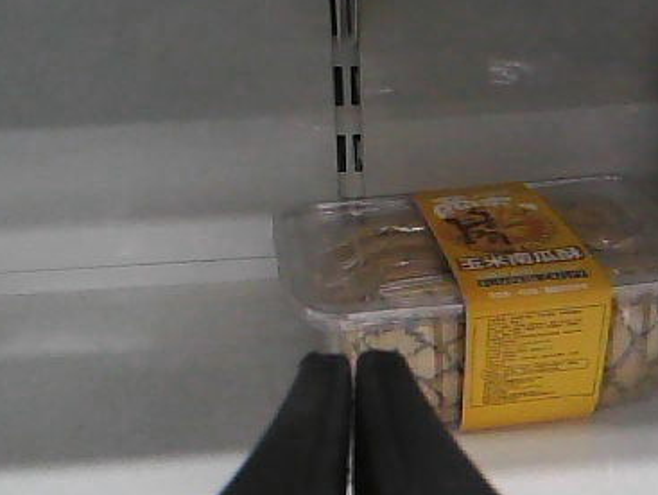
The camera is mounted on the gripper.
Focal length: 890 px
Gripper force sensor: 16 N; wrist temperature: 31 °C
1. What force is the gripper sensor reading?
The gripper force sensor reads 16 N.
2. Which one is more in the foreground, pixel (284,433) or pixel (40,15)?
pixel (284,433)
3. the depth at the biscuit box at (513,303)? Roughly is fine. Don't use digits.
four hundred thirty-seven millimetres
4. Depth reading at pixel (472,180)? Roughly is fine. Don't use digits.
six hundred thirty-seven millimetres
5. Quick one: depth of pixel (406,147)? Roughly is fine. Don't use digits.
six hundred twenty-five millimetres
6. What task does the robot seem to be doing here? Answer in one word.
Grasping
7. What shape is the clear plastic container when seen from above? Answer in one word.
Rectangular
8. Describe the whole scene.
A clear plastic container of light brown baked snacks with a yellow paper band sits on the right side of a pale shelf. The rest of the shelf is empty, and a slotted metal upright runs down the back wall. Two dark gripper fingers reach in from the bottom of the view.
